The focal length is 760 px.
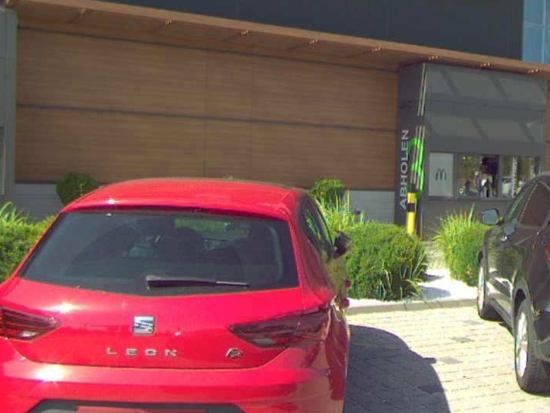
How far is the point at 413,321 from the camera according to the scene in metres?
7.63

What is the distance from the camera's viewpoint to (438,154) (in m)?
16.9

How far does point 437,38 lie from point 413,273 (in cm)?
1031

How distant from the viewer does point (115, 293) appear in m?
3.32

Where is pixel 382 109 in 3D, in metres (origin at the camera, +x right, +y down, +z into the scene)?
(2.50, -2.16, 17.37)

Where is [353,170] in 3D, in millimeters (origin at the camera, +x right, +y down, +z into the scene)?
(1802, -774, 17119)

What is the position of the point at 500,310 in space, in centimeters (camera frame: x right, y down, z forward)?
(208, 92, 682)

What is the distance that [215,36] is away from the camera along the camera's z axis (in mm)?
15671

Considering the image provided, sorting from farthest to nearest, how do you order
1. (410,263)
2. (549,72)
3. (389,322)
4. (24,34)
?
(549,72)
(24,34)
(410,263)
(389,322)

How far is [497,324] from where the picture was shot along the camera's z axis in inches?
294

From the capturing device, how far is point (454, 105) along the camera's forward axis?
1673 centimetres

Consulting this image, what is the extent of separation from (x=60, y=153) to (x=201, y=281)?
11883 millimetres

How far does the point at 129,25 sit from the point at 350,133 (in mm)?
5178

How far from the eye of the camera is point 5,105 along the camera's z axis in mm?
13210

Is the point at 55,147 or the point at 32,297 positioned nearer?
the point at 32,297

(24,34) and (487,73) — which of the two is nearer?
(24,34)

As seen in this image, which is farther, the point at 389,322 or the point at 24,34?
the point at 24,34

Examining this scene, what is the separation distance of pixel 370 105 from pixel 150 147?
504 cm

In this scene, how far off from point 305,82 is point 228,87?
5.71ft

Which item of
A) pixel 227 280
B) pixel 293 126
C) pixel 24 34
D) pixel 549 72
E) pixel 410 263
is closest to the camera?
pixel 227 280

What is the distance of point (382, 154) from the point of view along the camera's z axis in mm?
17402

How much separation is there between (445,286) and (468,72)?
8736mm

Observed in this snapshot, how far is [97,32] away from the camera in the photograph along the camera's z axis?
48.7 feet
